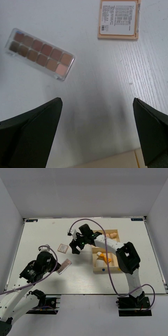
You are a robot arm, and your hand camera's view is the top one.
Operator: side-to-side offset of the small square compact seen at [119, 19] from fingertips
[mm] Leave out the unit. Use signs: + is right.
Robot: +33
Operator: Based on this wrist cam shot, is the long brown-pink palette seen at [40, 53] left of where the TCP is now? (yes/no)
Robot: yes
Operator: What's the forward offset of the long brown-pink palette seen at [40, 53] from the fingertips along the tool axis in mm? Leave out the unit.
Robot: 124
